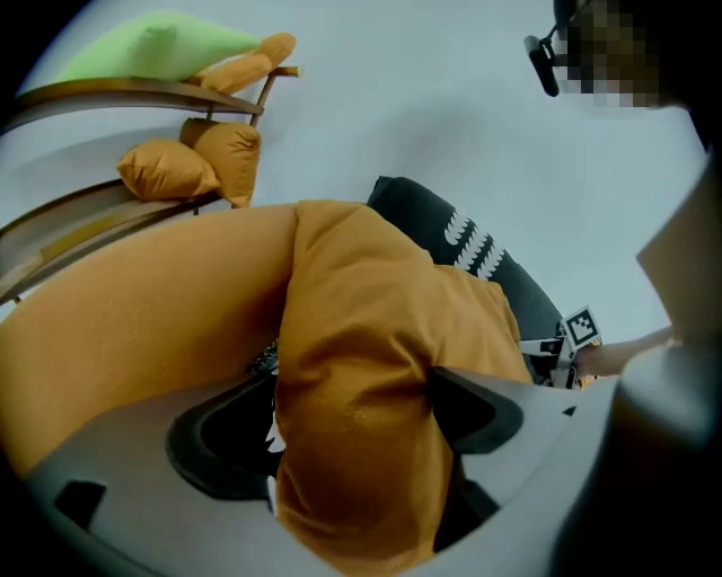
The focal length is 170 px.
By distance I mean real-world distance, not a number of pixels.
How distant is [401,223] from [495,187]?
0.282 meters

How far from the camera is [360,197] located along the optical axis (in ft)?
1.469

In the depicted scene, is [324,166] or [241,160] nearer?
[241,160]

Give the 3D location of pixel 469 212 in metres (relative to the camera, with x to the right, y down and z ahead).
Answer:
(0.299, -0.210, 0.379)

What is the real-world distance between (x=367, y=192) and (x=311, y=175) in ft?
0.600

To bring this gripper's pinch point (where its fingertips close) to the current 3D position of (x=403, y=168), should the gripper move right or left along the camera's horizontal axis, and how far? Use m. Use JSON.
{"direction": "right", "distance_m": 0.113}

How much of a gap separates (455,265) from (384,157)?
338 millimetres

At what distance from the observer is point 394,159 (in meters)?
0.375

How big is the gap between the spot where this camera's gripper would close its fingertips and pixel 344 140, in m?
0.547

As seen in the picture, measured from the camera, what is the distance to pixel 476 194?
0.351 m

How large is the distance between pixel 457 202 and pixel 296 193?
1.585 feet

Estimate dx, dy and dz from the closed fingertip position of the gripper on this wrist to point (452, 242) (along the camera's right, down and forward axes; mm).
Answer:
(224, -171, 262)

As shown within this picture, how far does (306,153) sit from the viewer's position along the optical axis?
421mm

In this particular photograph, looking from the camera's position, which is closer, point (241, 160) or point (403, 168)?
point (241, 160)

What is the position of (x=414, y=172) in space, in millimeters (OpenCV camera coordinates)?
(149, -308, 377)

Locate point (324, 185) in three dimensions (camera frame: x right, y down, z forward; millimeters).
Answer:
(-99, -318, 456)

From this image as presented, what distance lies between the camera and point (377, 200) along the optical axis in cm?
35.9

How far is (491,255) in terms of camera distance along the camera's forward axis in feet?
1.183

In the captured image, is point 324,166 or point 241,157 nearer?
point 241,157

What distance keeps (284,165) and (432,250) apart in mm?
525

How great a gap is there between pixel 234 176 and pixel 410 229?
38.9cm

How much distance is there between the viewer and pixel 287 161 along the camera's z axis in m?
0.444

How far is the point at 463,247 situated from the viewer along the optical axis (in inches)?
14.54

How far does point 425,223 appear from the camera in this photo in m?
0.373
